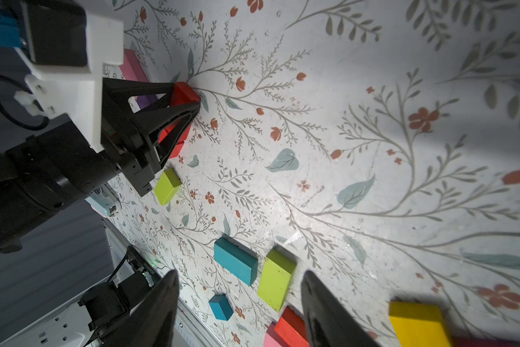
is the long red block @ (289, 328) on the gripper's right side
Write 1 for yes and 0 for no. 1
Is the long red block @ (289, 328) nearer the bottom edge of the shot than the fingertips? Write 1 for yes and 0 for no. 1
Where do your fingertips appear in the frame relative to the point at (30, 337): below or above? above
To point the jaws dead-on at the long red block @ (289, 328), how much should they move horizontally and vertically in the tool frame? 5.1cm to the right; 14.8cm down
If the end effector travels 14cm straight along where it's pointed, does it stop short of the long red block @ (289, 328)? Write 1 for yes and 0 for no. 0
